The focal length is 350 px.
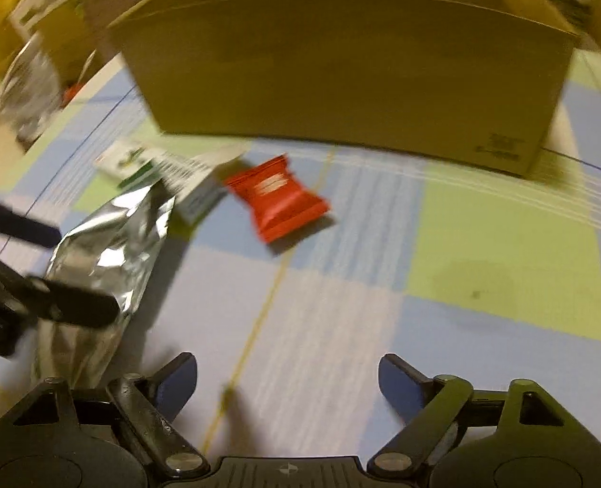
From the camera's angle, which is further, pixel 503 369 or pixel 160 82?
pixel 160 82

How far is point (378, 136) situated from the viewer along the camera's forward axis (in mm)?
258

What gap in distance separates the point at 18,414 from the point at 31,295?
0.246 ft

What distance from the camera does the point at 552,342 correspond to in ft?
0.554

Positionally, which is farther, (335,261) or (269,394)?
(335,261)

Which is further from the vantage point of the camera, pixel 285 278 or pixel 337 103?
pixel 337 103

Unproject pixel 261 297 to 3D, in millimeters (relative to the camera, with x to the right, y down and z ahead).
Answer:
(-23, 32, 210)

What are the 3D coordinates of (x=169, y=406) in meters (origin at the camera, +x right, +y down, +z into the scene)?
(-0.044, 0.054, 0.104)

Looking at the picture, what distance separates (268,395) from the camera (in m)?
0.175

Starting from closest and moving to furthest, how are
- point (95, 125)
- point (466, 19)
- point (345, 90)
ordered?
point (466, 19) < point (345, 90) < point (95, 125)

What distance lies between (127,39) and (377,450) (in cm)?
32.8

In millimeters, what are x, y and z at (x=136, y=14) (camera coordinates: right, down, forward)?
(-139, -204, 238)

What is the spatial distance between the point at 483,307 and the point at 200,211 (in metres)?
0.201

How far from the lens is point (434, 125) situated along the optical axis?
0.233 m

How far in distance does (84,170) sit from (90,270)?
0.185 meters

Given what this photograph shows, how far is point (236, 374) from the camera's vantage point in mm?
184

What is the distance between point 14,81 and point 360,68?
1.158m

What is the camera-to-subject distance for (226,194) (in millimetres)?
262

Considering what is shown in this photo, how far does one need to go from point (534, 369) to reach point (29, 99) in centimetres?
134.1

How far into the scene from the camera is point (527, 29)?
145 millimetres

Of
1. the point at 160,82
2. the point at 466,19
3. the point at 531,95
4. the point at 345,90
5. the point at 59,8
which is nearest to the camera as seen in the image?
the point at 466,19

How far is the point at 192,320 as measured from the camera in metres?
0.206

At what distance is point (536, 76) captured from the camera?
16.7 centimetres
